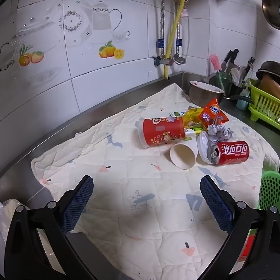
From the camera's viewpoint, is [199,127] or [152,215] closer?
[152,215]

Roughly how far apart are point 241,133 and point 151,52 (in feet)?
1.624

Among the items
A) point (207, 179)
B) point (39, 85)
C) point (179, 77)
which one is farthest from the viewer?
point (179, 77)

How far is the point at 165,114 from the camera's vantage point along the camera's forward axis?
0.535m

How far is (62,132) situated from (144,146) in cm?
23.6

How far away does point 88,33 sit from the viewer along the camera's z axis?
0.252 meters

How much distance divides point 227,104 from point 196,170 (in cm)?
54.5

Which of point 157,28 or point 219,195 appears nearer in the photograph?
point 219,195

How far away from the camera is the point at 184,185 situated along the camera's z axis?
293 millimetres

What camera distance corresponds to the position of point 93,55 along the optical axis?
0.302 meters

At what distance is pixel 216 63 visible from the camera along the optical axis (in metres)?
0.549

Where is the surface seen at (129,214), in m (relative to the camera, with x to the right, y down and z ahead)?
(-0.024, 0.156, 0.250)

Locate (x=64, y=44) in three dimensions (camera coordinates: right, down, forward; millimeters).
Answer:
(-189, -234, 223)

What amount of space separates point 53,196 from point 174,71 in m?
0.781

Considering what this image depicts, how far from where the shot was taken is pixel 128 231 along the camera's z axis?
8.62 inches

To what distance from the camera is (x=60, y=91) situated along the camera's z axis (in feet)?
0.932

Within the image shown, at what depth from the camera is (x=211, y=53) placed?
1.855 feet
